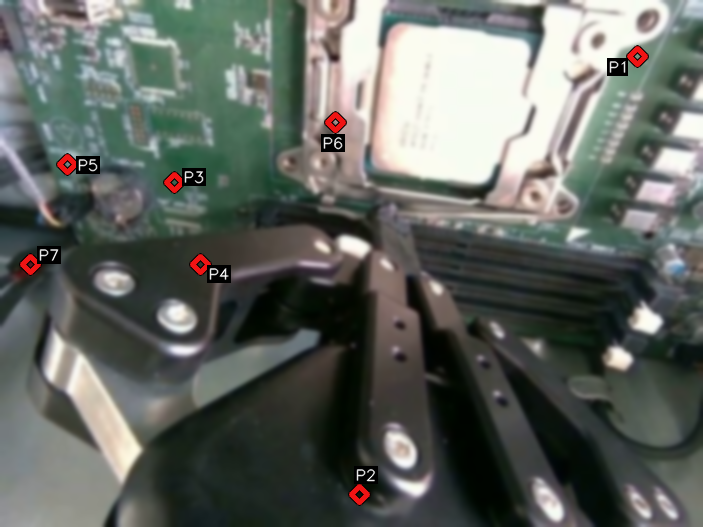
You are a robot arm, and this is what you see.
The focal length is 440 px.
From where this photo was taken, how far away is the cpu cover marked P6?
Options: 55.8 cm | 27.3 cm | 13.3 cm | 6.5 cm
13.3 cm
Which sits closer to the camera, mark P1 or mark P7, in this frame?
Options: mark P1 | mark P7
mark P1
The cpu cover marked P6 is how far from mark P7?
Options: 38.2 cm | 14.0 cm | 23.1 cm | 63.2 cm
14.0 cm
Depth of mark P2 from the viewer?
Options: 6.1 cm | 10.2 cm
6.1 cm
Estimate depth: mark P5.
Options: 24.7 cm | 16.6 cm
16.6 cm
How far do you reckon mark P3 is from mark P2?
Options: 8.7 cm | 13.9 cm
13.9 cm
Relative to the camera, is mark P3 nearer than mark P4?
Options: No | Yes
No
